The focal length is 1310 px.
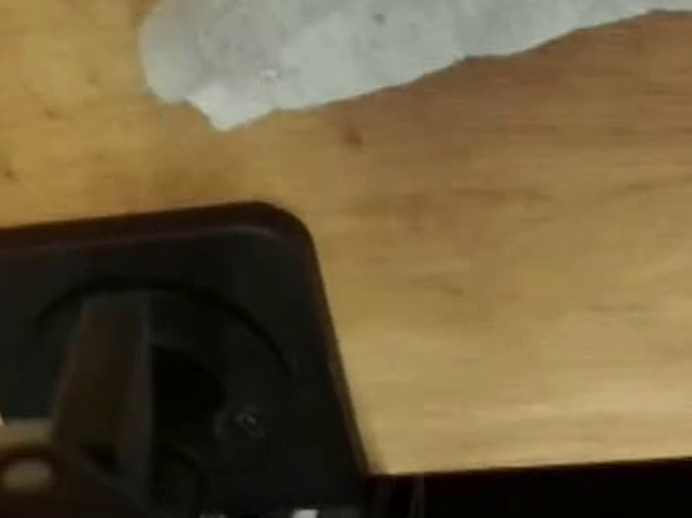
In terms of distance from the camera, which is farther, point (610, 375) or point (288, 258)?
point (610, 375)

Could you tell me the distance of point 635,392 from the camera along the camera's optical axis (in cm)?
27.2

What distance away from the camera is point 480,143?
235mm

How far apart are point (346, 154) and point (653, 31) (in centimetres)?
5.7

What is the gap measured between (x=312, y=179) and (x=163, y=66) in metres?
0.038

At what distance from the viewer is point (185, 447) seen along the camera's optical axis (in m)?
0.249

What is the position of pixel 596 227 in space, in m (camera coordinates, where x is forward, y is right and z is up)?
(0.245, 0.046, 0.006)

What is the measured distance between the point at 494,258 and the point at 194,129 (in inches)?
2.45

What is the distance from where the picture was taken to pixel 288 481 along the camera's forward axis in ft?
0.901

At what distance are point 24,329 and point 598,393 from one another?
0.116 metres

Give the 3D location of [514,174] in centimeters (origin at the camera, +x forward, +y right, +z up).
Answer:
(23.8, 3.0, 1.6)

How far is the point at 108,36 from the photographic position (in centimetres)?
22.3

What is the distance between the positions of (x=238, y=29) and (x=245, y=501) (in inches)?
4.36

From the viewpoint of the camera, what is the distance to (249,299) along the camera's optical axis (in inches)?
9.76

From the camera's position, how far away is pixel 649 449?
0.280 m

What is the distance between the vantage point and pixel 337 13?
20.7 cm

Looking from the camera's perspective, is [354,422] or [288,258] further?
[354,422]

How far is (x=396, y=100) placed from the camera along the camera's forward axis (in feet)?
0.751

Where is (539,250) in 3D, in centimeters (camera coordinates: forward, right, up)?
(24.9, 3.6, 0.2)
